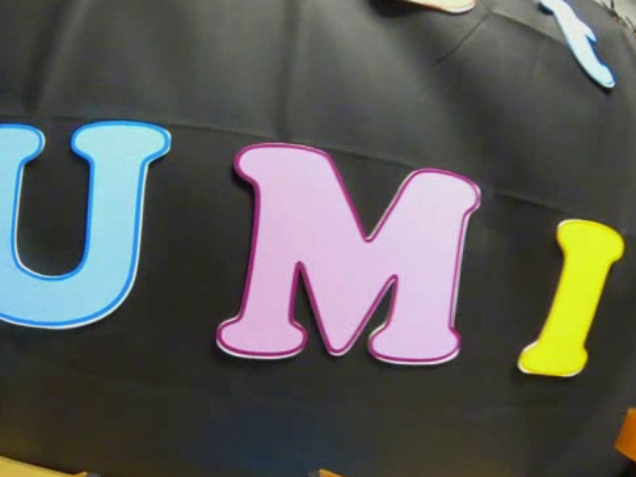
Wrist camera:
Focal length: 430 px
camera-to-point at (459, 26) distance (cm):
61.5
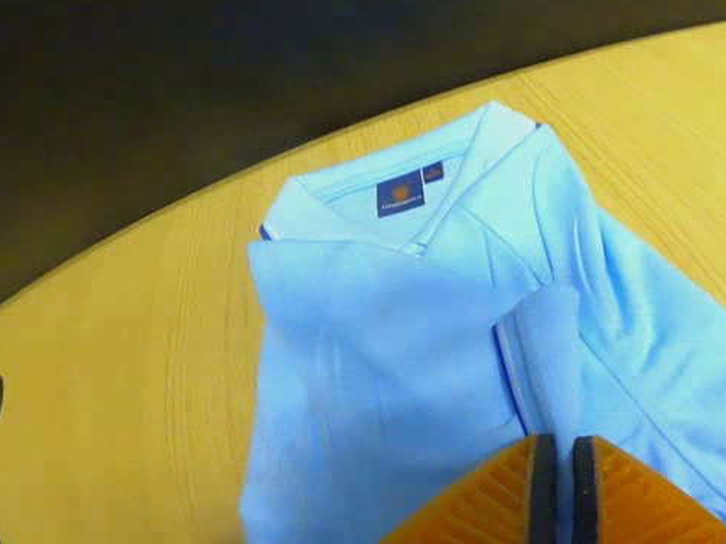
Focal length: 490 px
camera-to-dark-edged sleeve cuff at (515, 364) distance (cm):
16.0
